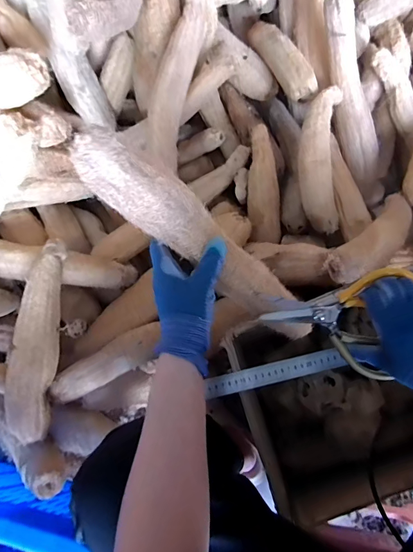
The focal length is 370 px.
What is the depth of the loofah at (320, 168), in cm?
74.9
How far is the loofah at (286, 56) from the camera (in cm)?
80.0
